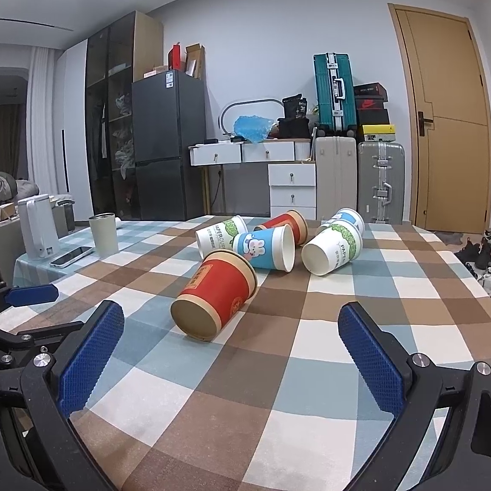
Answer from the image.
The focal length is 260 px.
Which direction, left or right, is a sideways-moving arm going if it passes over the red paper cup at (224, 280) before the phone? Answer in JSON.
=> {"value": "left"}
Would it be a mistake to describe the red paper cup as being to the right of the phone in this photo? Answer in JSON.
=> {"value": "no"}
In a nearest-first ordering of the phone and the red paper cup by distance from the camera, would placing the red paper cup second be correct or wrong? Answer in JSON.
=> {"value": "wrong"}
